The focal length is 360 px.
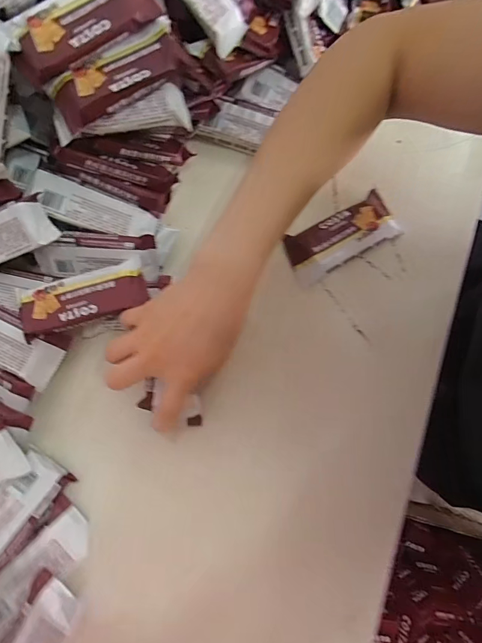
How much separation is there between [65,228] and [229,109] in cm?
20.7

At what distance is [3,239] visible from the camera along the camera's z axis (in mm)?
316

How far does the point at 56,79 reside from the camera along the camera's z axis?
27.9 cm

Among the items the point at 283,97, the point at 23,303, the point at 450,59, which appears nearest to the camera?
the point at 450,59

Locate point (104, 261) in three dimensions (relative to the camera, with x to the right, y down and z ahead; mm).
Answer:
(-130, -58, 346)

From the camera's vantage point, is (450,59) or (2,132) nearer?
(450,59)

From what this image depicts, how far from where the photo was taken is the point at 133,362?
0.941ft

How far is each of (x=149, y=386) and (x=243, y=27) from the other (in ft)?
1.103

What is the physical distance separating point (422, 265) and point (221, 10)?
29.8cm

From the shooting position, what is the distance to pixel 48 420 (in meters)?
0.333

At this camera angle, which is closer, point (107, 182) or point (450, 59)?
point (450, 59)

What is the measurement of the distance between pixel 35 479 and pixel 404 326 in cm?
36.1

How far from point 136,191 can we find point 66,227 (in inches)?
2.87

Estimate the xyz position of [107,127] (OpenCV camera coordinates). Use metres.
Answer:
(-0.109, -0.159, 0.297)

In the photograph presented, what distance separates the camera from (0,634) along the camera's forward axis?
29.0 centimetres

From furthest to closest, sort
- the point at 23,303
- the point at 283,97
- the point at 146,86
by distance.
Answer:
the point at 283,97
the point at 23,303
the point at 146,86

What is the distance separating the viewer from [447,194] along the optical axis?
1.281 ft

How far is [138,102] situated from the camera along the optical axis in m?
0.296

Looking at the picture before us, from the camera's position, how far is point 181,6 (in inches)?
12.44

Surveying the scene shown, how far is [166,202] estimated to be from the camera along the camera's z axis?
35.0 centimetres

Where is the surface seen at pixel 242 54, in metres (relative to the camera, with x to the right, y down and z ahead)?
(0.001, -0.250, 0.341)

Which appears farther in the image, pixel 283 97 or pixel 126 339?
pixel 283 97

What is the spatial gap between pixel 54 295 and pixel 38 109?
0.568ft
